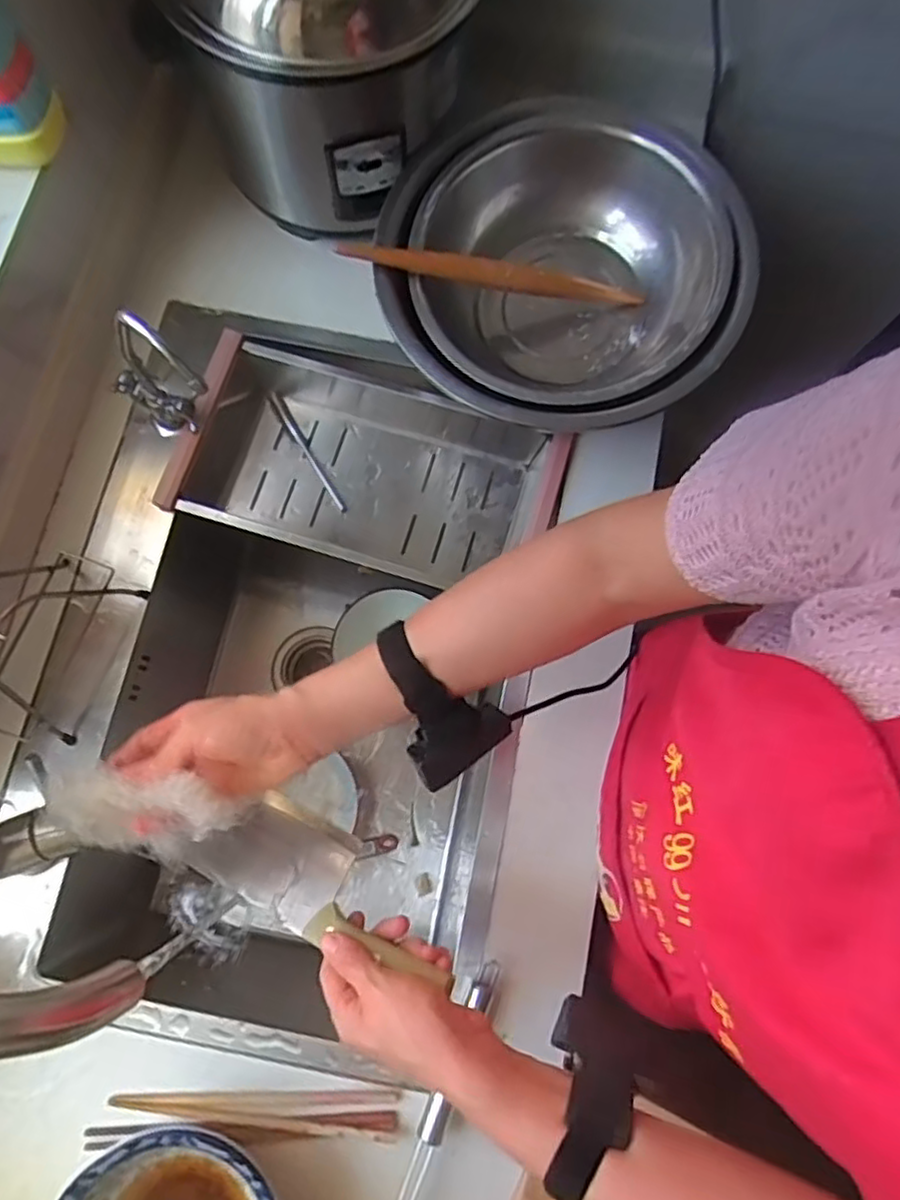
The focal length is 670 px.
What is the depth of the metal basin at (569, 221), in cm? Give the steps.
Edge pixels: (374, 270), (759, 270)
True size ≈ 38.0 cm
Size in the image = 759 - 374 = 385 px
Distance from the camera = focal length · true size / size in the image = 670 · 38.0 / 385 = 66.1 cm
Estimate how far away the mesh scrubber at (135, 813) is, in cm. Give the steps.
Edge pixels: (45, 801), (241, 820)
True size ≈ 13.4 cm
Size in the image = √((241 - 45)² + (820 - 801)²) = 197 px
Distance from the camera = focal length · true size / size in the image = 670 · 13.4 / 197 = 45.6 cm
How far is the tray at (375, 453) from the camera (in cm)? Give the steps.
Edge pixels: (197, 404), (553, 513)
True size ≈ 39.4 cm
Size in the image = √((553 - 197)² + (513 - 404)²) = 372 px
Distance from the camera = focal length · true size / size in the image = 670 · 39.4 / 372 = 71.0 cm
